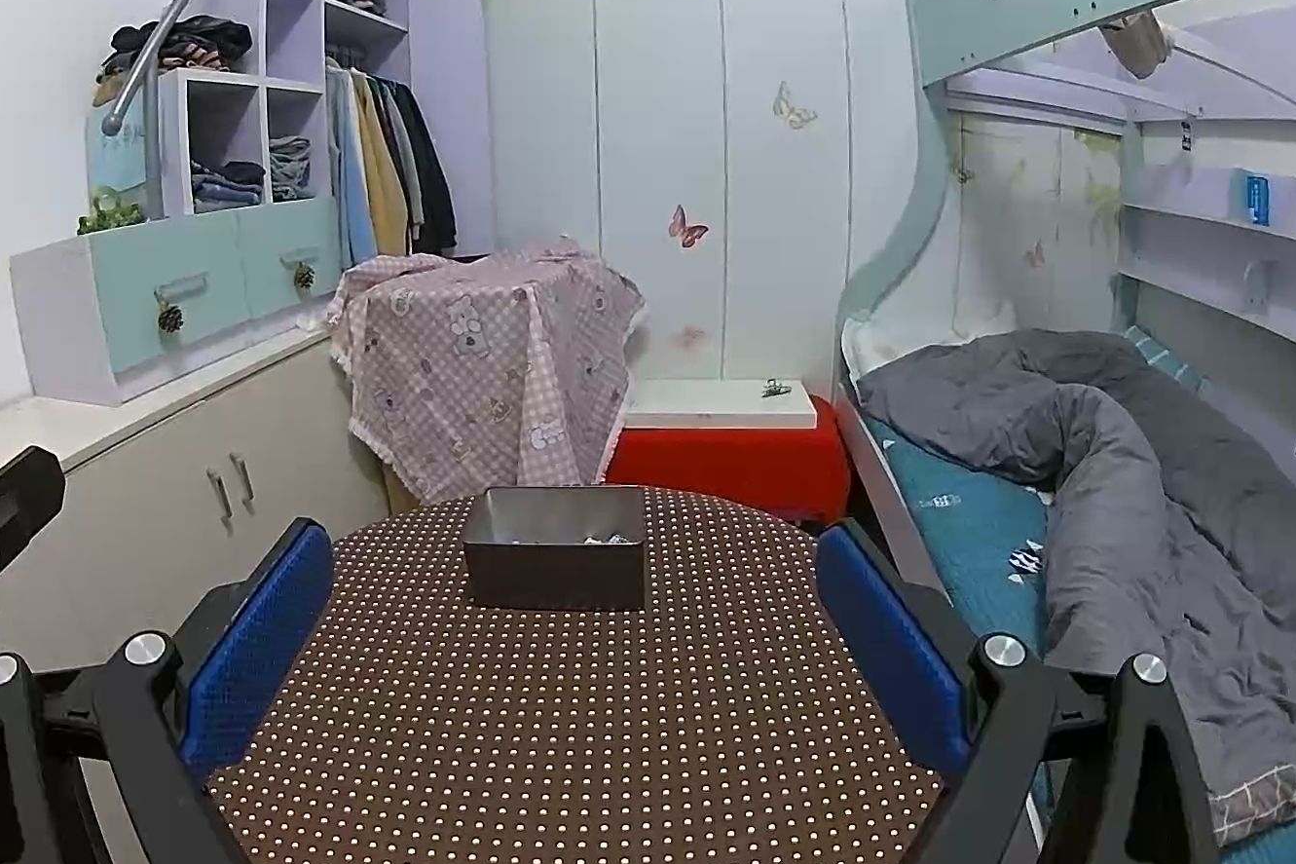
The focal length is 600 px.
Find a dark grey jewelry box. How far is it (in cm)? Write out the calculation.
Pixel: (558, 550)
Opposite edges: (463, 547), (643, 549)
Span in the image = sqrt((643 - 463)^2 + (549 - 547)^2) = 180 px
True span ≈ 13.8 cm
Distance = focal length * true span / span in the image = 600 * 13.8 / 180 = 46.0 cm
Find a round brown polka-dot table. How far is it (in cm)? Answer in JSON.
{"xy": [575, 755], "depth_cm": 31.3}
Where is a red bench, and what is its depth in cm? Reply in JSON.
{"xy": [726, 458], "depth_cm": 160.6}
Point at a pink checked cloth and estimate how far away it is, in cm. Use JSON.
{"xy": [478, 365], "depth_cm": 125.6}
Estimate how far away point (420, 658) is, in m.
0.403
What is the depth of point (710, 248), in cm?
180.4
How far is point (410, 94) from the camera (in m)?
1.628
